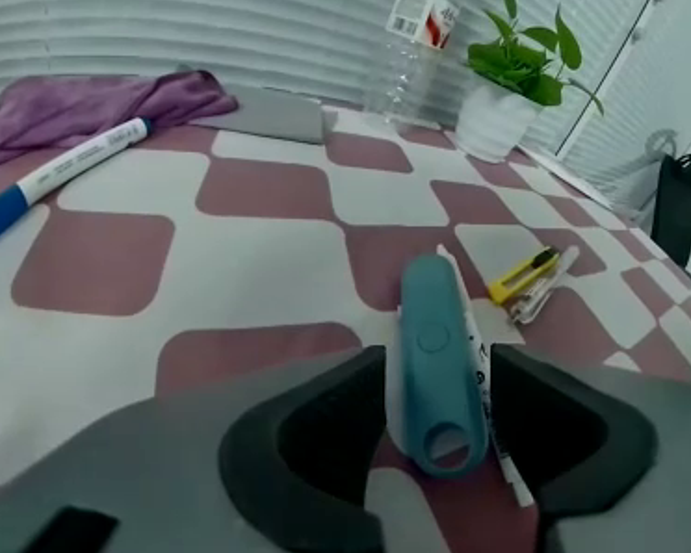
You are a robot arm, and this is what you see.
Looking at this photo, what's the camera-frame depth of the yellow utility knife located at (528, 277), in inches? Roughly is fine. Roughly 7 in from the viewpoint.
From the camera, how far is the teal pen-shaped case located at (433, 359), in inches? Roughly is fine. 4 in or so.
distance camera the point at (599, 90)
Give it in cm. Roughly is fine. It's roughly 34 cm from the lens.
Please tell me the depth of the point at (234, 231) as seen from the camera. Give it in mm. About 163 mm from the camera.
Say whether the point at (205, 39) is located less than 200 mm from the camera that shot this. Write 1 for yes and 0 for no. 0
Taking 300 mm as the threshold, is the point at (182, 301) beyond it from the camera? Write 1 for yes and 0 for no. 0
